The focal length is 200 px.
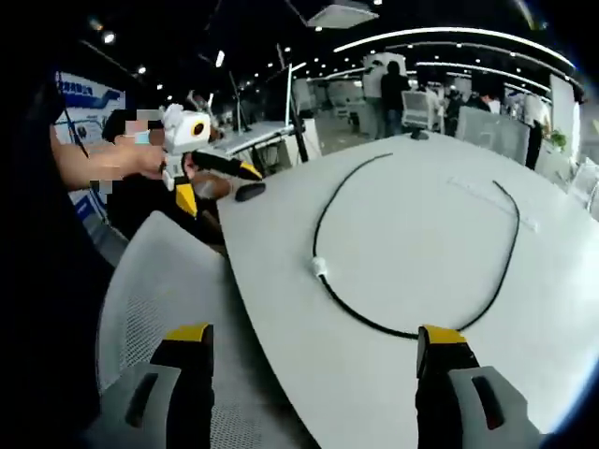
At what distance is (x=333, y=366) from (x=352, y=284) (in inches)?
4.26

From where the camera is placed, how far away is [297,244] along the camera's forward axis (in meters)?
0.320

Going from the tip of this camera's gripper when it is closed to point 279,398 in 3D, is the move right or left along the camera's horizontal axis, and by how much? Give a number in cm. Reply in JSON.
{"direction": "left", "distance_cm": 3.7}

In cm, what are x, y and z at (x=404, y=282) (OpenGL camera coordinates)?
(12.6, -6.6, -23.2)

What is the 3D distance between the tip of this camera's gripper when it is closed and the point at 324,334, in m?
0.102

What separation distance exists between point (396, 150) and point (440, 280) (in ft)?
1.392

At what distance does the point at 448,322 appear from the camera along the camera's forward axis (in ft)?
0.575

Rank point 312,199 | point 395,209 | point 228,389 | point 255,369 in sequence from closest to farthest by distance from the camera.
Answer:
point 228,389
point 255,369
point 395,209
point 312,199

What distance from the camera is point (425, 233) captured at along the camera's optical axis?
27.9 centimetres

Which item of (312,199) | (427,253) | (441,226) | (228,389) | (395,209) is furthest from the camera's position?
(312,199)

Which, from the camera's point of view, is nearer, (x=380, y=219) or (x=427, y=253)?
(x=427, y=253)

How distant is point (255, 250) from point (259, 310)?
0.114 m

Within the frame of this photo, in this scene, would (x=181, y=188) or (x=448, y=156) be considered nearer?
(x=181, y=188)

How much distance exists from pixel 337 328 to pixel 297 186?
329 mm

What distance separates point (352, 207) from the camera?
360 mm

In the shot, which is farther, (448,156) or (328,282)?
(448,156)

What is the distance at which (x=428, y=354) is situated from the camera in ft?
0.210

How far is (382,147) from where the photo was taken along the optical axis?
1.741 ft

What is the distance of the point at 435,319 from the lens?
18.4 centimetres

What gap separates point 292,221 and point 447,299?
0.287 metres

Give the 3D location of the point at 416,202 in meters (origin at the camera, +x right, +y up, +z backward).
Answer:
(0.205, 0.056, -0.333)

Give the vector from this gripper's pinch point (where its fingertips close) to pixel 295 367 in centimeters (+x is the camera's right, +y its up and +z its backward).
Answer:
(-1.9, -9.0, -5.9)

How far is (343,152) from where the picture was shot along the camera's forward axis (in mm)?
541

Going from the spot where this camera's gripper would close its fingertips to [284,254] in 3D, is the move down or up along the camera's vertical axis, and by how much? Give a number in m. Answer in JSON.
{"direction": "up", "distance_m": 0.026}

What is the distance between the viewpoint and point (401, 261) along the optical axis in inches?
10.05

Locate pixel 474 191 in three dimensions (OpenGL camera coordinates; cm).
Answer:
(36.9, 9.1, -32.0)

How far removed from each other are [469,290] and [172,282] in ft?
1.366
